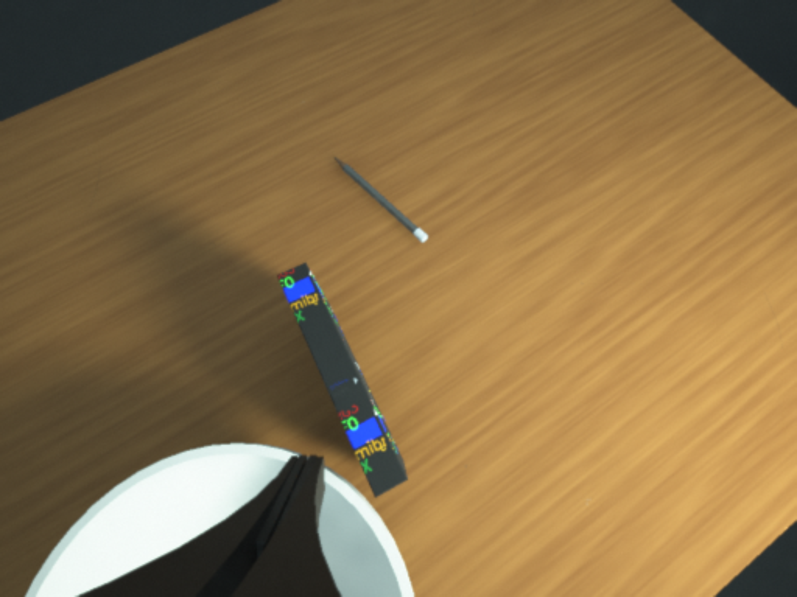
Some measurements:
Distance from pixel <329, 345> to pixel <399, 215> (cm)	15.1
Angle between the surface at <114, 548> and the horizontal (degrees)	62
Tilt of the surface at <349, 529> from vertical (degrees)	45
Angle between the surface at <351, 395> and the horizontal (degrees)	0
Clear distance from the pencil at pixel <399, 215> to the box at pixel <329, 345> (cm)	8.8
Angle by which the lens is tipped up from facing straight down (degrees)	17
